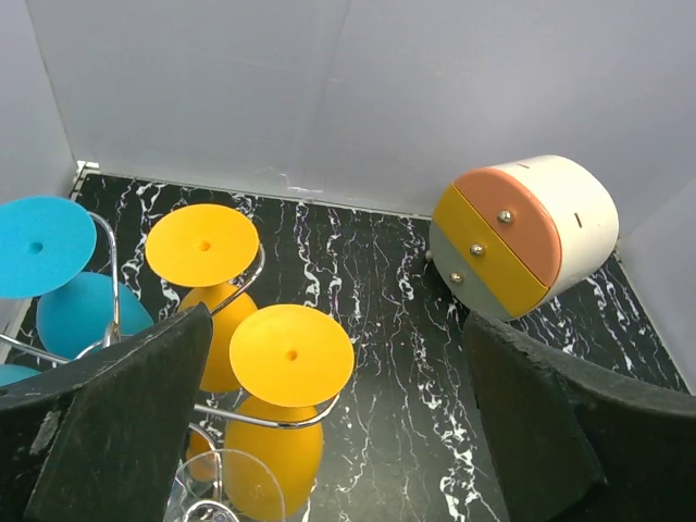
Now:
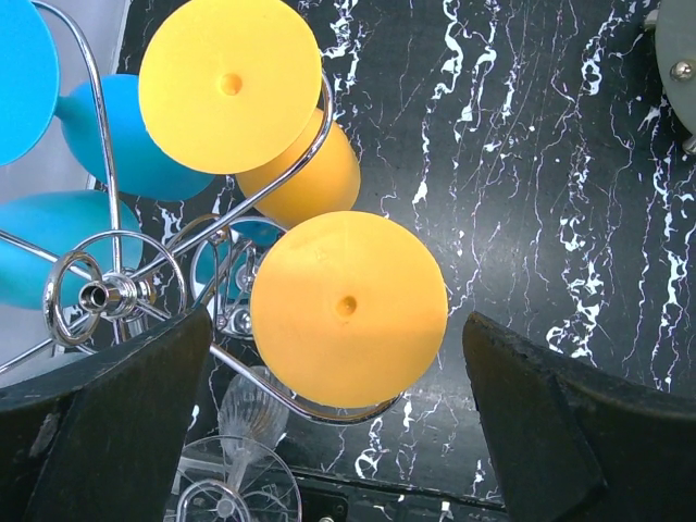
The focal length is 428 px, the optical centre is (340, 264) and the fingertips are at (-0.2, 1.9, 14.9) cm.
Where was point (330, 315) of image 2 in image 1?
[281, 361]
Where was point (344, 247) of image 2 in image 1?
[284, 324]
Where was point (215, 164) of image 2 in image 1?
[190, 280]
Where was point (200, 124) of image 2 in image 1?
[186, 264]
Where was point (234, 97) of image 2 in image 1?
[205, 252]
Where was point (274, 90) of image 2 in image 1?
[231, 248]
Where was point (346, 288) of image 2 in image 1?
[289, 346]
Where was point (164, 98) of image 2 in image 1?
[163, 252]
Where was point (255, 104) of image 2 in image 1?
[216, 255]
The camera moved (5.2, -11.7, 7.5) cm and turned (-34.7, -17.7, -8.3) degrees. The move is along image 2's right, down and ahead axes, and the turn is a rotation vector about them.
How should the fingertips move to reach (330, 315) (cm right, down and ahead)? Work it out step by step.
Match in image 1: (281, 361)
Lens distortion: small
Without the rotation = (281, 361) rotated by (34.7, 17.7, 8.3) degrees = (425, 90)
Parallax in y = 90 - 315 = -225 px
Pixels from centre = 90 - 264 = -174 px
Depth = (focal length * move down - pixels from centre * move ahead) / parallax = (428 * (-11.7) - (-174) * 7.5) / (-225) = (-5007.6 - (-1305)) / (-225) = -3702.6 / (-225) = 16.5 cm
Right of the camera = (x - centre x) * depth / focal length = (330 - 340) * 16.5 / 428 = -0.4 cm
Down from the camera = (y - centre y) * depth / focal length = (315 - 264) * 16.5 / 428 = 2.0 cm
Offset = (right, down, depth) - fingertips = (-0.4, 2.0, 16.5) - (-0.2, 1.9, 14.9) = (-0.2, 0.1, 1.6) cm
Between the fingers? maybe
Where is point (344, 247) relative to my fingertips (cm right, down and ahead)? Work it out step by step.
Match in image 1: (284, 324)
Lens distortion: small
Without the rotation = (284, 324) rotated by (34.7, 17.7, 8.3) degrees = (435, 47)
Parallax in y = 47 - 247 = -200 px
Pixels from centre = 47 - 264 = -217 px
Depth = (focal length * move down - pixels from centre * move ahead) / parallax = (428 * (-11.7) - (-217) * 7.5) / (-200) = (-5007.6 - (-1627.5)) / (-200) = -3380.1 / (-200) = 16.9 cm
Right of the camera = (x - centre x) * depth / focal length = (344 - 340) * 16.9 / 428 = 0.2 cm
Down from the camera = (y - centre y) * depth / focal length = (247 - 264) * 16.9 / 428 = -0.7 cm
Offset = (right, down, depth) - fingertips = (0.2, -0.7, 16.9) - (-0.2, 1.9, 14.9) = (0.4, -2.6, 2.0) cm
Between the fingers? no
